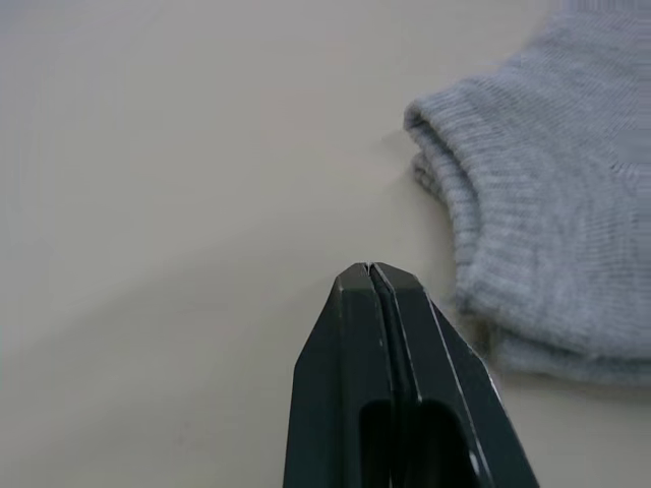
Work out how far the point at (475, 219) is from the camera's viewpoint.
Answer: 9.2 centimetres
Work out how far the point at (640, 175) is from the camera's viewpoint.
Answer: 10.1 centimetres
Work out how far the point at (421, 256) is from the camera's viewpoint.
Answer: 10.0 centimetres
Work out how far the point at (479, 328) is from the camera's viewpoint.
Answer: 9.3 centimetres
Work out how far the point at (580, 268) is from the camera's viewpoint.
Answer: 8.8 centimetres
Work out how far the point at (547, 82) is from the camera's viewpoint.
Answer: 13.1 centimetres
